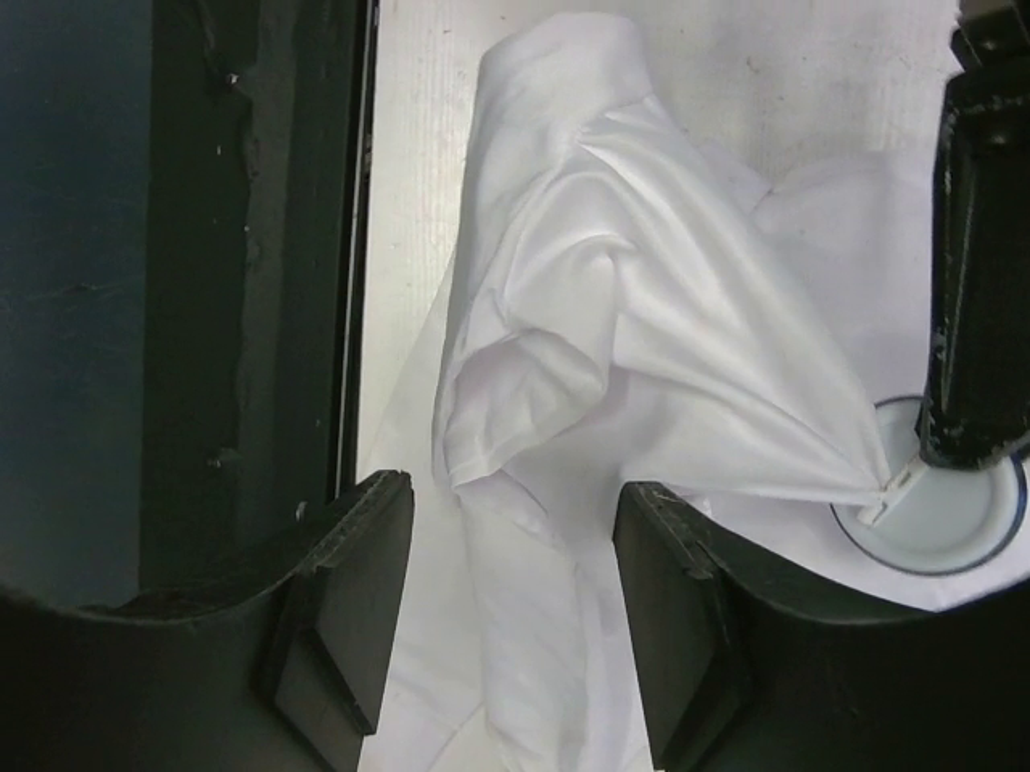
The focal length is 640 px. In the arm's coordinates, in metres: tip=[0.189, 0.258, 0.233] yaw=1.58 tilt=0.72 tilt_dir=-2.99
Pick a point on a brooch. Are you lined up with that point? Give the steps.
Brooch: pixel (894, 492)
Where the gripper would land if it went straight down: (519, 424)
Error right in the picture ≈ 0.096 m
Error up in the picture ≈ -0.008 m
Picture right, in the arm's axes = (cos(yaw), sin(yaw)) = (cos(1.58), sin(1.58)) = (-0.009, 1.000)
Picture up, in the arm's axes = (-sin(yaw), cos(yaw)) = (-1.000, -0.009)
Move = error right × picture right + error up × picture up = 0.096 × (-0.009, 1.000) + (-0.008) × (-1.000, -0.009) = (0.007, 0.096) m
New position = tip + move = (0.189, 0.258) + (0.007, 0.096) = (0.196, 0.354) m
Length of the move = √(0.007² + 0.096²) = 0.096 m
Lined up (within 0.02 m)? 0.096 ≥ 0.02, so no
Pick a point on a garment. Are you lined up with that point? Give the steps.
Garment: pixel (644, 306)
Where the gripper would land if it went straight down: (519, 424)
Error right in the picture ≈ 0.034 m
Error up in the picture ≈ 0.037 m
Picture right, in the arm's axes = (cos(yaw), sin(yaw)) = (cos(1.58), sin(1.58)) = (-0.009, 1.000)
Picture up, in the arm's axes = (-sin(yaw), cos(yaw)) = (-1.000, -0.009)
Move = error right × picture right + error up × picture up = 0.034 × (-0.009, 1.000) + 0.037 × (-1.000, -0.009) = (-0.037, 0.034) m
New position = tip + move = (0.189, 0.258) + (-0.037, 0.034) = (0.152, 0.292) m
Length of the move = √((-0.037)² + 0.034²) = 0.050 m
Lined up (within 0.02 m)? 0.050 ≥ 0.02, so no
